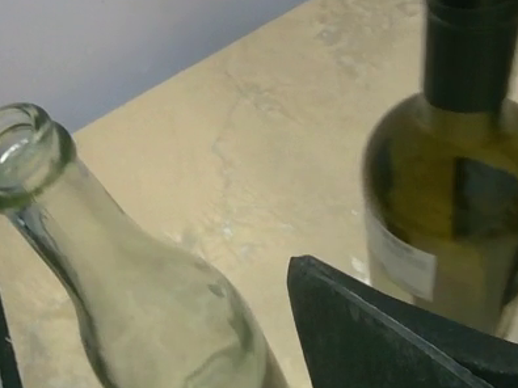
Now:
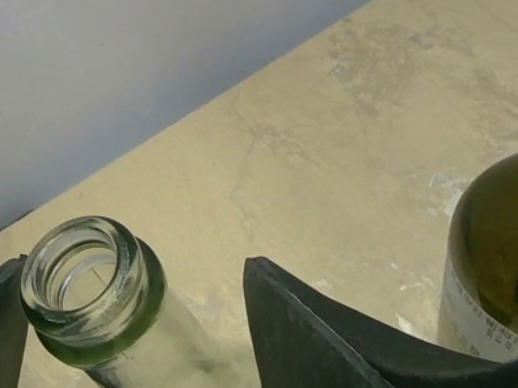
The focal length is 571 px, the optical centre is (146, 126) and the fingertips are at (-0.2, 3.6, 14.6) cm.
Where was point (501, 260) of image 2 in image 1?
[395, 183]
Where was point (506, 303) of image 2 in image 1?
[403, 221]
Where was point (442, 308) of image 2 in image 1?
[368, 238]
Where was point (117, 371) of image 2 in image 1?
[36, 221]
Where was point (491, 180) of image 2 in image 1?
[389, 115]
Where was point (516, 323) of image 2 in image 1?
[414, 238]
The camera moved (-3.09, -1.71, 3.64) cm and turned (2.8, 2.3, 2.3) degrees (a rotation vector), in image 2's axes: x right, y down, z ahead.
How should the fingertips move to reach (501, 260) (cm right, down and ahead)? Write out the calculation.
In image 1: (395, 183)
Lens distortion: small
With the camera's turn undone = (395, 183) rotated by (-2.8, -2.3, -2.3) degrees = (372, 201)
Shift in x = 372 - 501 = -129 px
Pixels from centre = 372 - 146 = 226 px
Depth = (focal length * move right - pixels from centre * move ahead) / shift = (571 * (-3.09) - 226 * 3.64) / (-129) = (-1764.39 - 822.64) / (-129) = -2587.03 / (-129) = 20.1 cm
Right of the camera: about 12.7 cm
Down from the camera: about 4.7 cm
From the fingertips = (right, down, depth) - fingertips = (12.7, 4.7, 20.1) - (-0.2, 3.6, 14.6) = (12.9, 1.1, 5.5) cm
Between the fingers? no
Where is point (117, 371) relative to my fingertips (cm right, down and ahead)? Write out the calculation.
In image 1: (36, 221)
Lens distortion: small
With the camera's turn undone = (36, 221) rotated by (-2.8, -2.3, -2.3) degrees = (15, 256)
Shift in y = 256 - 371 = -115 px
Pixels from centre = 256 - 126 = 130 px
Depth = (focal length * move down - pixels from centre * move ahead) / shift = (571 * (-1.71) - 130 * 3.64) / (-115) = (-976.41 - 473.2) / (-115) = -1449.61 / (-115) = 12.6 cm
Right of the camera = (x - centre x) * depth / focal length = (117 - 146) * 12.6 / 571 = -0.6 cm
Down from the camera = (y - centre y) * depth / focal length = (371 - 126) * 12.6 / 571 = 5.4 cm
From the fingertips = (right, down, depth) - fingertips = (-0.6, 5.4, 12.6) - (-0.2, 3.6, 14.6) = (-0.4, 1.8, -2.0) cm
Between the fingers? maybe
